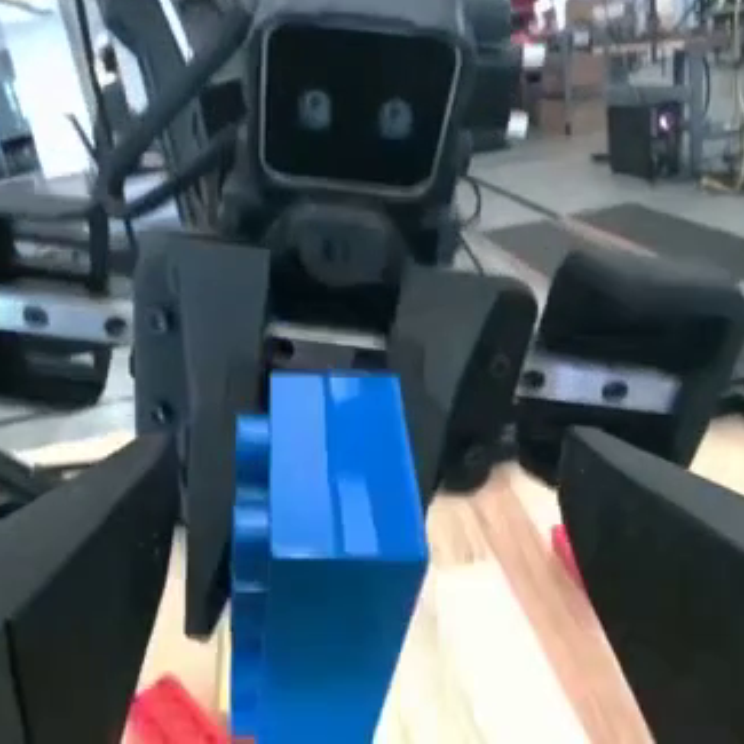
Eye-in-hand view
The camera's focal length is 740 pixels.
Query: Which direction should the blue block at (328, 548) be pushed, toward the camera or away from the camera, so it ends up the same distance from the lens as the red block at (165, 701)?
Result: away from the camera
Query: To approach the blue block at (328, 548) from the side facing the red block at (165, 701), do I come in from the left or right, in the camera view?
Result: left
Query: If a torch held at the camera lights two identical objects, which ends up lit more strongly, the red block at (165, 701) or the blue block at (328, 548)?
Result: the blue block
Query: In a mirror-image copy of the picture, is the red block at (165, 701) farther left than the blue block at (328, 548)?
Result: no
